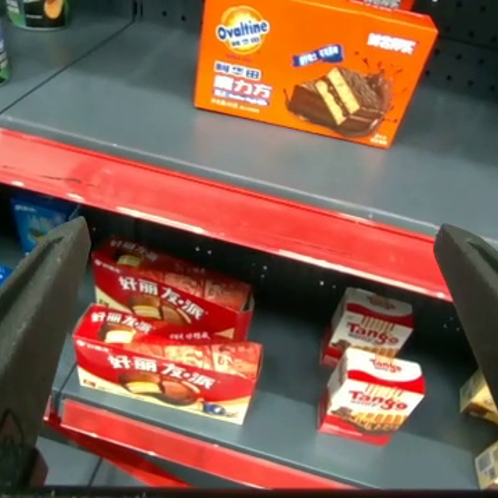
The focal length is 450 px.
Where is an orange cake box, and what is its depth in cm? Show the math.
Position in the image: (310, 62)
Endpoints: (202, 36), (417, 83)
Size in the image = sqrt((417 - 202)^2 + (83 - 36)^2) = 220 px
True size ≈ 17.0 cm
Depth = focal length * true size / size in the image = 450 * 17.0 / 220 = 34.8 cm
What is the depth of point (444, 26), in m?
0.465
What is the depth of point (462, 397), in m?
0.727
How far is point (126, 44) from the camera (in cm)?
47.6
